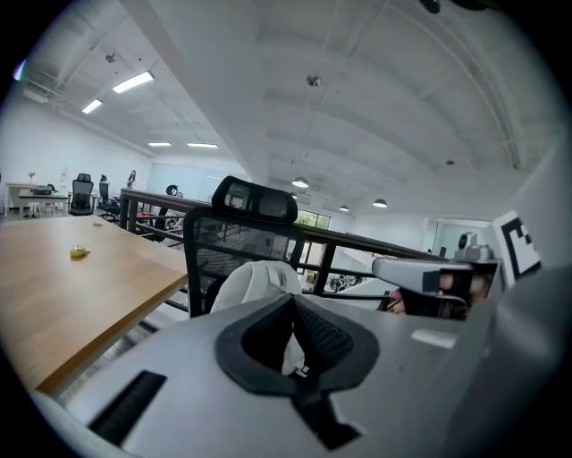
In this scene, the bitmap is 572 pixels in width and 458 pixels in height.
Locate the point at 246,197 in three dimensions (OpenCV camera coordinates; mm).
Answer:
(-171, -129, 551)

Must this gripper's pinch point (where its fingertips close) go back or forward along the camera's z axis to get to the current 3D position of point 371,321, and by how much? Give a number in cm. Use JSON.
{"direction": "back", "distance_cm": 5.3}

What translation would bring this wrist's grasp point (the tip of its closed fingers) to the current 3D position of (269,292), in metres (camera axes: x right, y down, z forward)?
(-0.059, 0.141, 0.266)

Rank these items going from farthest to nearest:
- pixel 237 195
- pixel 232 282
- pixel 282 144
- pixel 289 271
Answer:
pixel 282 144 → pixel 237 195 → pixel 289 271 → pixel 232 282

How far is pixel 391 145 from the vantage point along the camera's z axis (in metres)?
2.668

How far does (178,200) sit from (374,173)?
5.267 m

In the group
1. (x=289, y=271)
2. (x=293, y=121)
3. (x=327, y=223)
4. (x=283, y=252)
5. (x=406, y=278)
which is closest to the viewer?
(x=406, y=278)

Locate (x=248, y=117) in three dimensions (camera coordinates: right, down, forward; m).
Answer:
(-0.753, -2.197, 2.203)

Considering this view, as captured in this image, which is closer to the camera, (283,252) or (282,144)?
(283,252)

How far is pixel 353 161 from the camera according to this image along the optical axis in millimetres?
3834

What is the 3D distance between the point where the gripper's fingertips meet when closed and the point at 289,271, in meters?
0.350

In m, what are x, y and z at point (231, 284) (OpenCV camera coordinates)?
(-0.162, 0.164, 0.360)

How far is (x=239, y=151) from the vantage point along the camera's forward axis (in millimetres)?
2545

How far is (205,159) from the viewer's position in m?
4.454

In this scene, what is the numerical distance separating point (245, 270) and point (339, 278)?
6.878 meters

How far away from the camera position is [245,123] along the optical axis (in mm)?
2211

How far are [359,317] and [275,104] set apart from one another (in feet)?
12.303

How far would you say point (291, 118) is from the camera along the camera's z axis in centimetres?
282.3

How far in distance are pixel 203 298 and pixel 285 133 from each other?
4.208 m

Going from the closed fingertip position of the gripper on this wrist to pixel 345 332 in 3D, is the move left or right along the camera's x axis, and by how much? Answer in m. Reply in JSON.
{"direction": "right", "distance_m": 0.021}

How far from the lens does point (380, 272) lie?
140 mm

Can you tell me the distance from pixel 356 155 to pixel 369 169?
2.713 ft

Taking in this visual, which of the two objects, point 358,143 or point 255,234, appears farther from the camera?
point 358,143

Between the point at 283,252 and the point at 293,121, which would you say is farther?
the point at 293,121

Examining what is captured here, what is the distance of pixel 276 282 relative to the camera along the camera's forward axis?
1.261 ft

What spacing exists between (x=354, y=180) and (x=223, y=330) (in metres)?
5.728

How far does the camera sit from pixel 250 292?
33.4 centimetres
